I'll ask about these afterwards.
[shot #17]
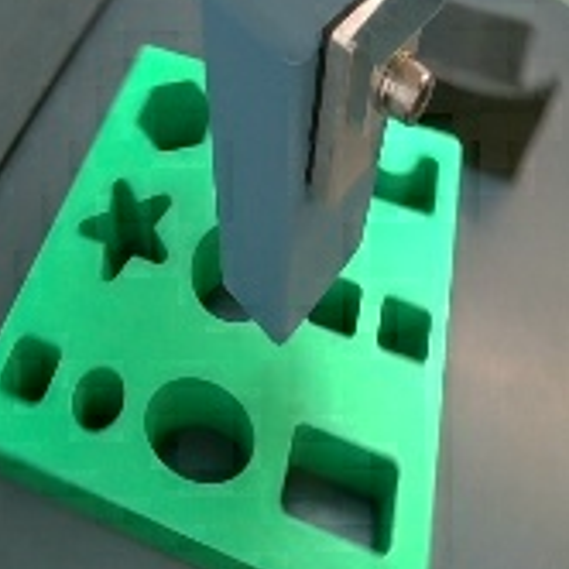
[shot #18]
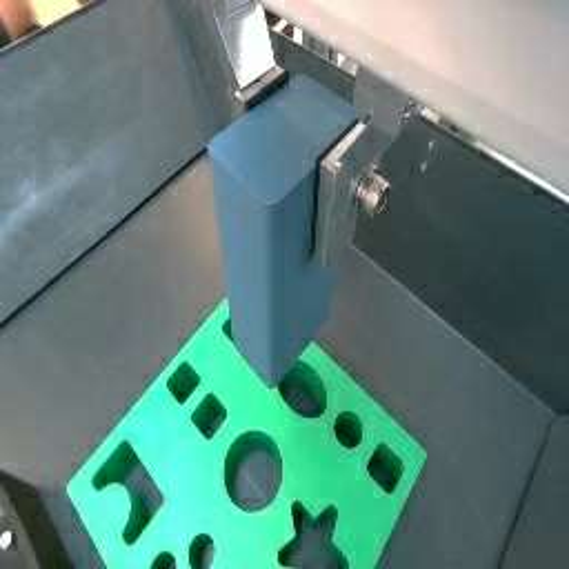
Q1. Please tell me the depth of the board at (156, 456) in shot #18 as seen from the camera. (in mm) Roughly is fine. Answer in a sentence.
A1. The board at (156, 456) in shot #18 appears at a camera distance of 314 millimetres.

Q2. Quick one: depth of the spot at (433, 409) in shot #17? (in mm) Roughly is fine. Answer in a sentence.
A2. The spot at (433, 409) in shot #17 sits 282 millimetres from the camera.

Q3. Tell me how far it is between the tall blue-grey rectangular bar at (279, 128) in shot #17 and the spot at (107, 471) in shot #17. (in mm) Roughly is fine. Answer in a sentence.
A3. Taking depth into account, the tall blue-grey rectangular bar at (279, 128) in shot #17 and the spot at (107, 471) in shot #17 are 182 millimetres apart.

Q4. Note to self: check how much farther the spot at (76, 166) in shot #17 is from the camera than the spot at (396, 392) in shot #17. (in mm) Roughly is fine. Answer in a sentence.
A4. The depth gap between the spot at (396, 392) in shot #17 and the farther spot at (76, 166) in shot #17 is 107 millimetres.

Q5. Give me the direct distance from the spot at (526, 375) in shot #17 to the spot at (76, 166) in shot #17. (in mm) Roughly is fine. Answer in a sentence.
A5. The estimated distance from the spot at (76, 166) in shot #17 to the spot at (526, 375) in shot #17 is 329 millimetres.

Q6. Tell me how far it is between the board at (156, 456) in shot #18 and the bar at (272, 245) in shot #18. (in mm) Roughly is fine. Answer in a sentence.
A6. The real-world distance between the board at (156, 456) in shot #18 and the bar at (272, 245) in shot #18 is approximately 258 millimetres.

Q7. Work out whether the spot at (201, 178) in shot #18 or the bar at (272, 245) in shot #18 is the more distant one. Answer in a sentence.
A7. Measured from the camera, the farther of the spot at (201, 178) in shot #18 and the bar at (272, 245) in shot #18 is the spot at (201, 178) in shot #18.

